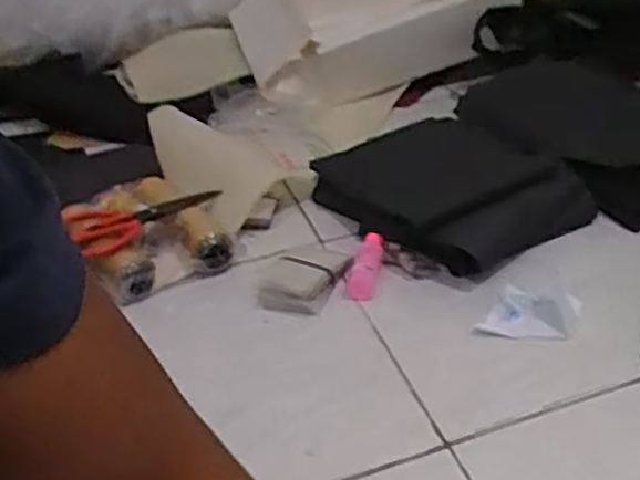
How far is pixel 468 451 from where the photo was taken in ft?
2.22

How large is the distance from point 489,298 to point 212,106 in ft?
2.25

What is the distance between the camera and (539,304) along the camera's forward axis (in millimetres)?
846

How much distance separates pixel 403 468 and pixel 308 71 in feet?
2.58

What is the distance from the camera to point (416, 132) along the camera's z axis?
1.09 meters

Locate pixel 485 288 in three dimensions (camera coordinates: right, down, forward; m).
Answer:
(0.196, 0.057, 0.869)

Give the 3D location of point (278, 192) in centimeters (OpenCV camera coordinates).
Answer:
(-5.9, -6.7, 108.1)

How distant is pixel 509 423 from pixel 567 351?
12.5 centimetres

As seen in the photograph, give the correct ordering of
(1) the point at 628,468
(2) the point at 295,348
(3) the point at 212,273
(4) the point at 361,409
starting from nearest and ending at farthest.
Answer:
1. (1) the point at 628,468
2. (4) the point at 361,409
3. (2) the point at 295,348
4. (3) the point at 212,273

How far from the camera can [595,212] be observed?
3.135 feet

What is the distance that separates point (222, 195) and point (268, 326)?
0.23 metres

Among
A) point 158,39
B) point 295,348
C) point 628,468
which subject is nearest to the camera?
point 628,468

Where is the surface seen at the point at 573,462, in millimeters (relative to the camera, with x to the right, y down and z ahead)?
(230, 203, 658)

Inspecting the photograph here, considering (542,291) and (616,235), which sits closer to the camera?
(542,291)

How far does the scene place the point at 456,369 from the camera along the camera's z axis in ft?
2.52

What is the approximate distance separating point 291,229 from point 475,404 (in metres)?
0.40

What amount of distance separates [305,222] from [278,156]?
0.17 meters

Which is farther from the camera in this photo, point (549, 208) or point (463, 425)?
point (549, 208)

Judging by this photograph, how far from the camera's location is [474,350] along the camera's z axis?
2.595 feet

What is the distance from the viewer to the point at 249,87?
1.29m

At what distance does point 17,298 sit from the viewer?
0.723 ft

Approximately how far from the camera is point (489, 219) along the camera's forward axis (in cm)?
95.9

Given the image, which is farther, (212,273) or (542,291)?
(212,273)
